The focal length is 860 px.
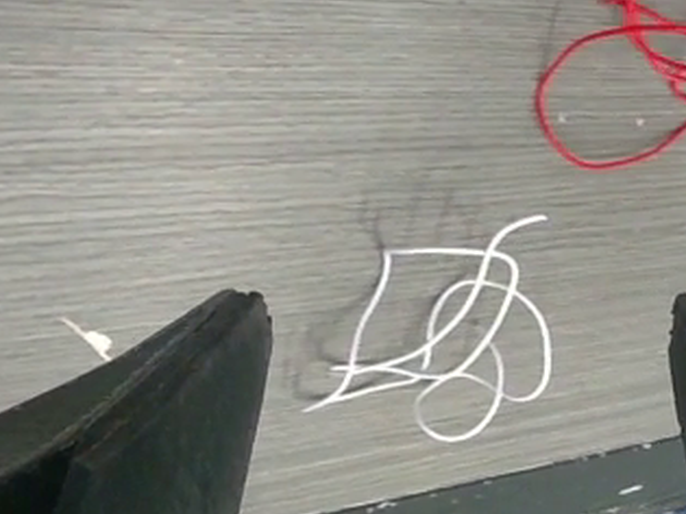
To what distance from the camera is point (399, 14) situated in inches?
9.82

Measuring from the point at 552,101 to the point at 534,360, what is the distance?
117mm

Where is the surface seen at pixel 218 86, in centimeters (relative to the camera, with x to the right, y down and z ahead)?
(-3.4, -4.8, 24.6)

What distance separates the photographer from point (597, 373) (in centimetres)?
36.6

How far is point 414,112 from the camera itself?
26.9cm

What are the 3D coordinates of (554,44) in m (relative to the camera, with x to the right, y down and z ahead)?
(0.069, -0.070, 0.270)

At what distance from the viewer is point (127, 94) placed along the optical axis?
0.789 feet

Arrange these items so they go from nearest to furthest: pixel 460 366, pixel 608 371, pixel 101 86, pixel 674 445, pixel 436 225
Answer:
pixel 101 86, pixel 436 225, pixel 460 366, pixel 608 371, pixel 674 445

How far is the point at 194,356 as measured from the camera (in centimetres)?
11.8

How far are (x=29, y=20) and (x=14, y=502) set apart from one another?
0.575ft

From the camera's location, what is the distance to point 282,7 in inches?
9.41

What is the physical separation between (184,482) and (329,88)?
0.16 metres

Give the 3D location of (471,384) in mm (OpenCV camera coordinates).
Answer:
(52, 51, 344)

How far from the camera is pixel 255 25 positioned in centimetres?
24.0

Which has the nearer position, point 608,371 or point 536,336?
point 536,336

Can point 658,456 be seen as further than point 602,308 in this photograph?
Yes

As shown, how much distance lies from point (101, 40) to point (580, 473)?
0.29m

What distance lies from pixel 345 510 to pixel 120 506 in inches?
10.93

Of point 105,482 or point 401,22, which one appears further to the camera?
point 401,22

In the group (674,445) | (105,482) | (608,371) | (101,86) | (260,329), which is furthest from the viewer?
(674,445)

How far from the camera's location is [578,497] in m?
0.41

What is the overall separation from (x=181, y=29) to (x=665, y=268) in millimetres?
219

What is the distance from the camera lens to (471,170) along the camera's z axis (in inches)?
11.33
